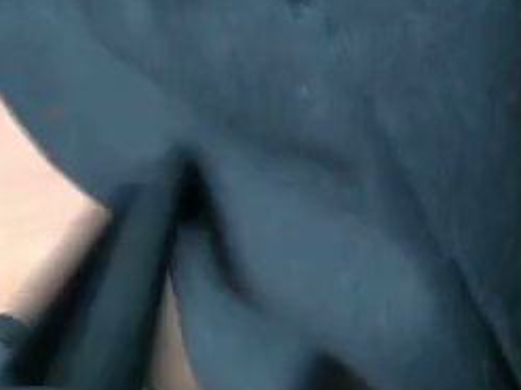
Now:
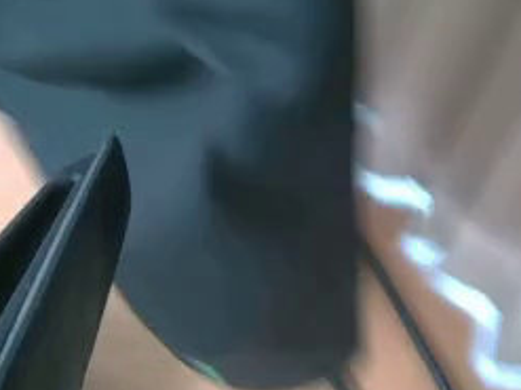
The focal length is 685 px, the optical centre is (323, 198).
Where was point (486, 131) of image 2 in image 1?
out of view
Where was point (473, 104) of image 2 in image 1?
out of view
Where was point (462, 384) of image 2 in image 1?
out of view
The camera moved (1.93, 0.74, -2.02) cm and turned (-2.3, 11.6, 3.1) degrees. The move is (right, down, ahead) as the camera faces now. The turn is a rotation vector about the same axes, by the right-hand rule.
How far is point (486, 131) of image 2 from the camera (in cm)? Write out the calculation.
Match in image 1: out of view, so can't triangulate
Estimated depth ~ 100.3 cm
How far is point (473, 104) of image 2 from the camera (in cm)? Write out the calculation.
Match in image 1: out of view, so can't triangulate
Estimated depth ~ 101.3 cm
